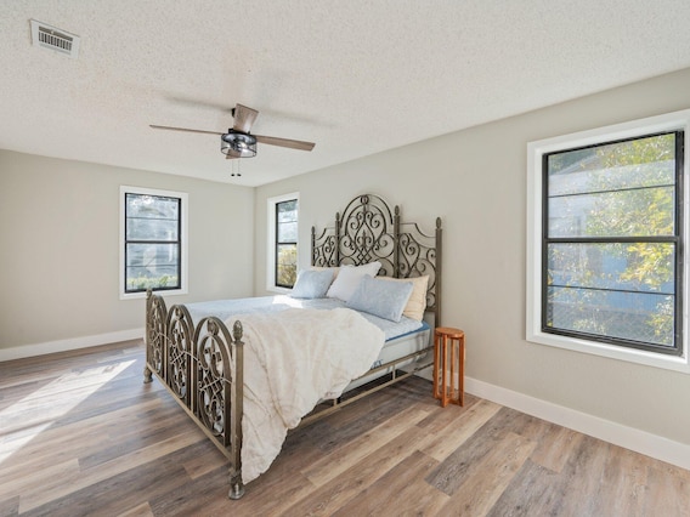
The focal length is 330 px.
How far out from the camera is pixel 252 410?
1897 mm

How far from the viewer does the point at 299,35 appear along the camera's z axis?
1829mm

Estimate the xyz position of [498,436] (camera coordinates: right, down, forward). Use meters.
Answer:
(1.14, 1.33, 2.54)

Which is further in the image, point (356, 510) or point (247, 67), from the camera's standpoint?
point (247, 67)

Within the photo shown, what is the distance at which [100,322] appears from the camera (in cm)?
450

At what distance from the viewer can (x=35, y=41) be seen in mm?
1806

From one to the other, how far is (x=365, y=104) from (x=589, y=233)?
2.05 metres

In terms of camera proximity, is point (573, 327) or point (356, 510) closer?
point (356, 510)

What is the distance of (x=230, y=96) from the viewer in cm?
253

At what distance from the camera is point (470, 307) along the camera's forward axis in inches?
128

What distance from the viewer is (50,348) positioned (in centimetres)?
409

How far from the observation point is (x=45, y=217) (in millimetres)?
4064

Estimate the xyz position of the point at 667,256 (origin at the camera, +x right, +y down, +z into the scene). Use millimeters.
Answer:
(2211, -13, 2395)

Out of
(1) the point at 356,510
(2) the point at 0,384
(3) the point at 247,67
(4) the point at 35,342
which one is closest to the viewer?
(1) the point at 356,510

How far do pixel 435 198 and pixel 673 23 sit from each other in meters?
1.97

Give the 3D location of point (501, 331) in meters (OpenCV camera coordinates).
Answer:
(1.40, 0.66, 3.07)

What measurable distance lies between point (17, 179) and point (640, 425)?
656 centimetres

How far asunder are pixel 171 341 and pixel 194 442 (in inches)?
32.4

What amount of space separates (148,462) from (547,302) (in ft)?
10.6

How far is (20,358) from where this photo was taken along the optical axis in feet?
12.7

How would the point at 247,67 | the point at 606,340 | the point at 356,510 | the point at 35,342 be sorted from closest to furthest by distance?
the point at 356,510 → the point at 247,67 → the point at 606,340 → the point at 35,342

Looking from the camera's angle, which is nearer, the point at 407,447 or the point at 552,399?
the point at 407,447

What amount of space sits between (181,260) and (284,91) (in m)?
3.80
